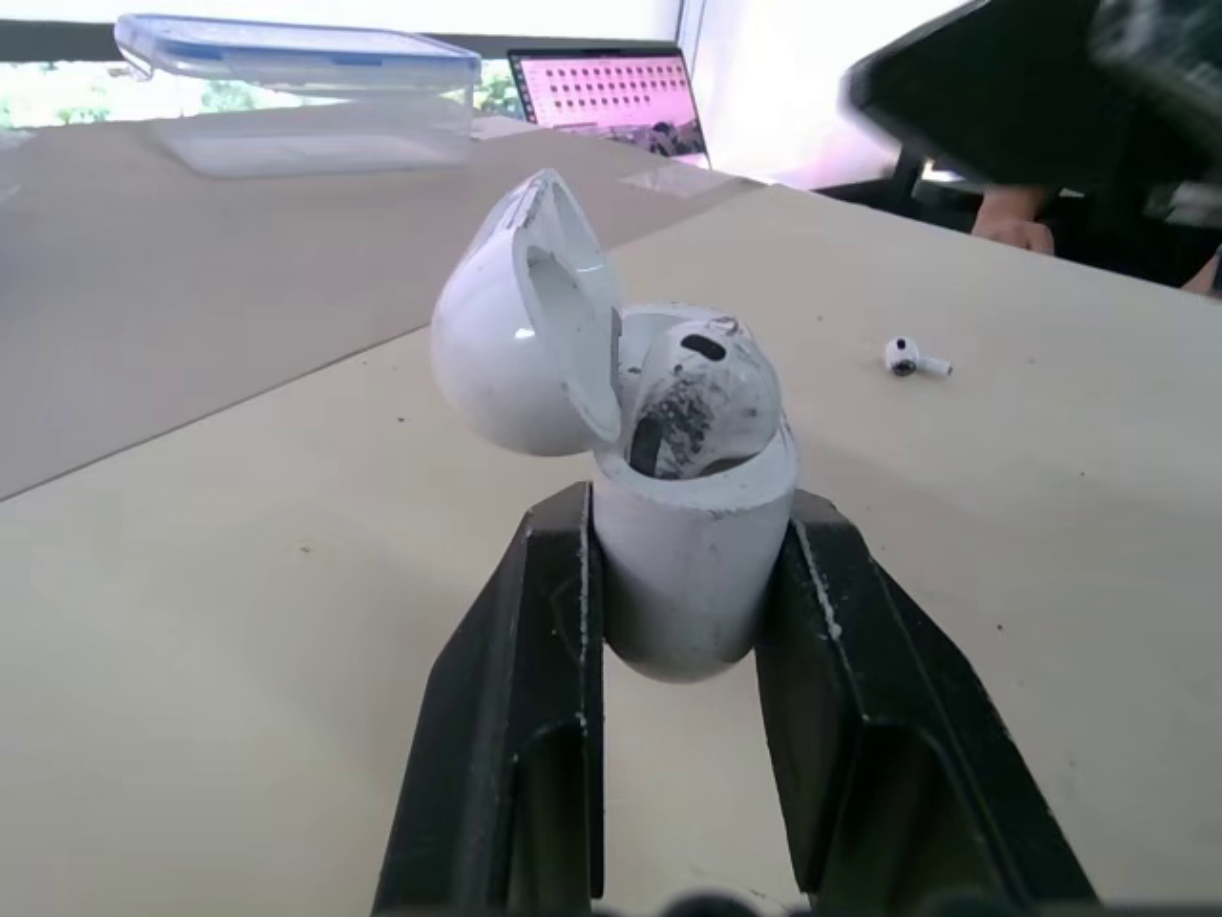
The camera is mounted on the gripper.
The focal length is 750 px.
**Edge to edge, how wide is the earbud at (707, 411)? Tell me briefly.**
roughly 1.4 cm

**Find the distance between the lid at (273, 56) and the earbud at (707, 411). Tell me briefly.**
Estimated: 43.9 cm.

